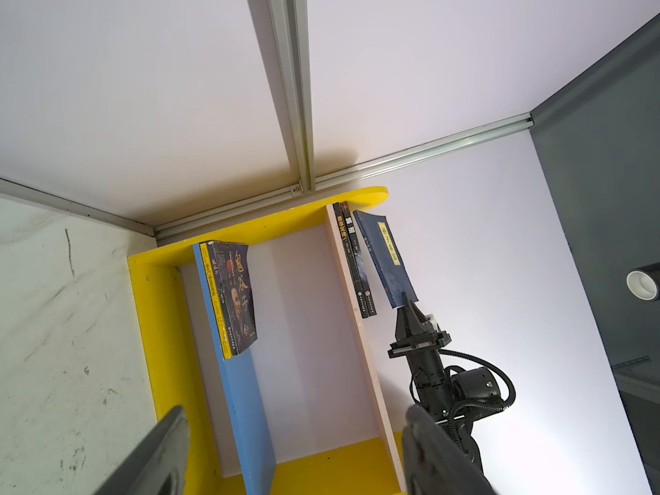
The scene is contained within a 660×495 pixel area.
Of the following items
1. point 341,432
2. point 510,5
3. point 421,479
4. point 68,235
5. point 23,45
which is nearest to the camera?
point 421,479

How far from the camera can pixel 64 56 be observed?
0.251 meters

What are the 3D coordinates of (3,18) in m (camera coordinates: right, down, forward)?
(-0.237, -0.156, 0.206)

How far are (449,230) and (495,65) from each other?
1.208 ft

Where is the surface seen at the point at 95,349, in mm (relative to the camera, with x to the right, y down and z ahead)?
(-355, 143, 446)

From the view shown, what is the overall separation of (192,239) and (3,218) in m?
0.275

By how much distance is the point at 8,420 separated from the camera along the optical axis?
301mm

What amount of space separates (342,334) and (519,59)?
60.2cm

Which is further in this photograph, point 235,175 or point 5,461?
point 235,175

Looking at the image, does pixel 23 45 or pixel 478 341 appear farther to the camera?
pixel 478 341

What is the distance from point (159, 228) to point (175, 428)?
0.790m

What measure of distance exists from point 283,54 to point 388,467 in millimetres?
692

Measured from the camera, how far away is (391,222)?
807 mm

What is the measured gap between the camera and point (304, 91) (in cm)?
36.5

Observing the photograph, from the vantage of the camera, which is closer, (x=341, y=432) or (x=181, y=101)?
(x=181, y=101)

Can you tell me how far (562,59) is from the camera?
57.4 centimetres

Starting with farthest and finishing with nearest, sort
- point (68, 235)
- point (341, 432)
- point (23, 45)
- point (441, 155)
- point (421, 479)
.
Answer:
point (441, 155), point (341, 432), point (68, 235), point (23, 45), point (421, 479)

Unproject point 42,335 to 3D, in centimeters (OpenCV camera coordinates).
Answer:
(-36.0, 10.2, 36.2)

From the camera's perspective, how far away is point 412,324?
23.34 inches

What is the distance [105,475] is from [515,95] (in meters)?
0.908

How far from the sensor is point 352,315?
65.0 centimetres

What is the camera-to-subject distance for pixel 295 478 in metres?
0.673

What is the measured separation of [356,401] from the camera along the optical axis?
771 mm
